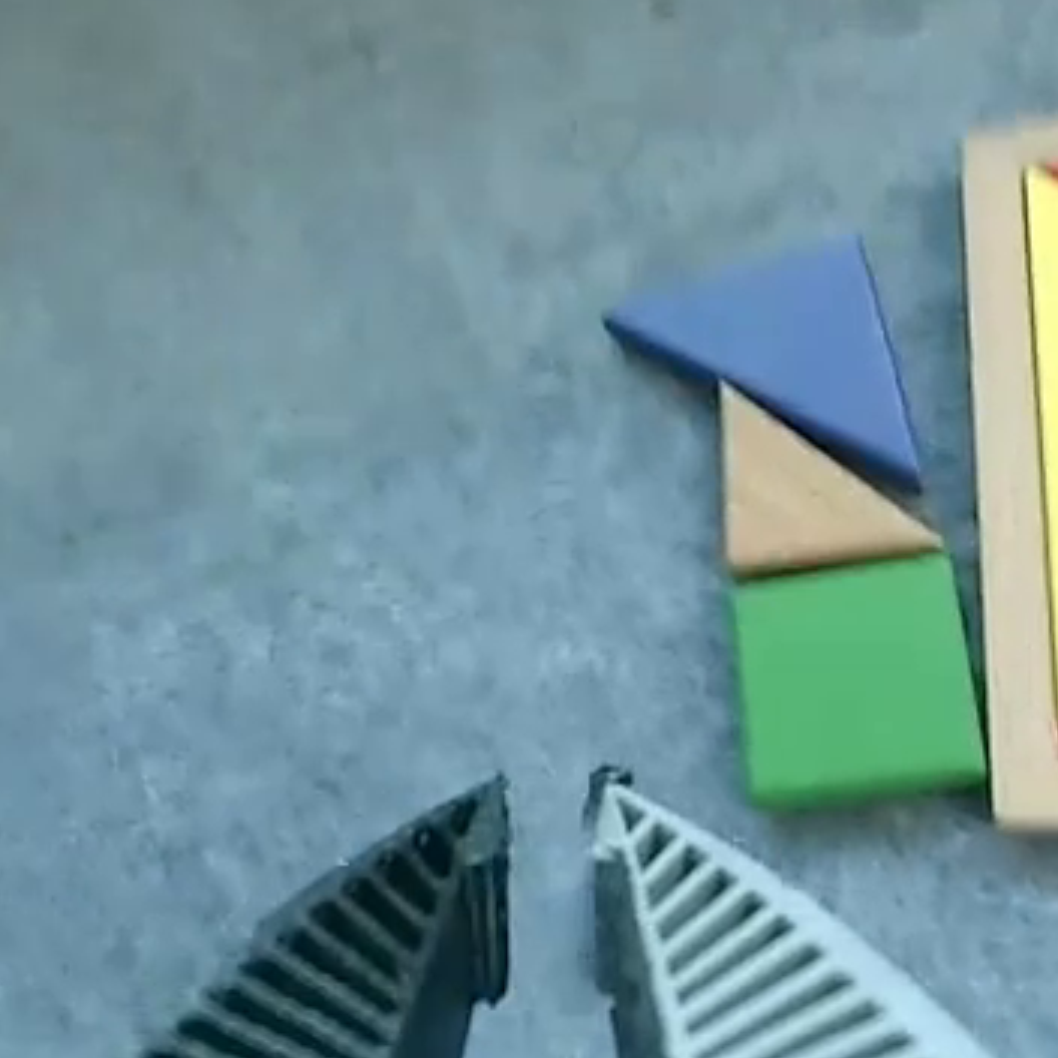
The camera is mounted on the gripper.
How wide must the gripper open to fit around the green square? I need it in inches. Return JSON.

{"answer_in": 1.3}

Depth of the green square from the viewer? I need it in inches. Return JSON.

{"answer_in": 8.1}

